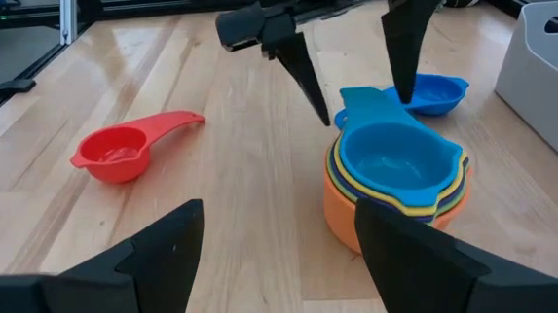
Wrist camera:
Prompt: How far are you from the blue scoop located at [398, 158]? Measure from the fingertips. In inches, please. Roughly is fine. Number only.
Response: 5

